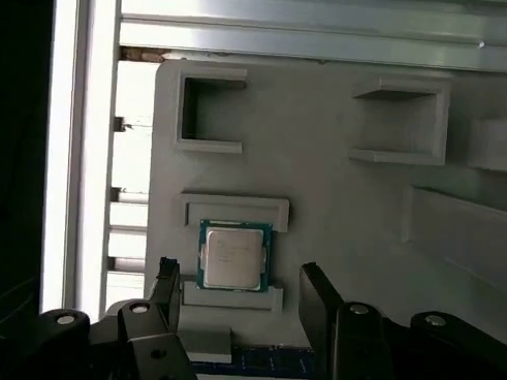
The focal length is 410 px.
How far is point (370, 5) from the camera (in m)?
0.229
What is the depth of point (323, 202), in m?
0.226
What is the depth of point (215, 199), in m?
0.214
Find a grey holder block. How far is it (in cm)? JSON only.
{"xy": [403, 129], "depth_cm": 22.0}
